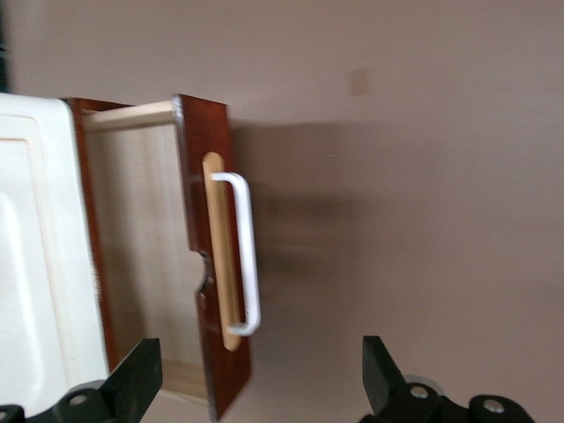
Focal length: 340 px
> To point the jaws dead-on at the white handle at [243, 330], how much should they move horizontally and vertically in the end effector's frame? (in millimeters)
Left: 30 millimeters, down: 100 millimeters
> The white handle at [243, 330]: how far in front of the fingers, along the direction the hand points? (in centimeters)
18 centimeters
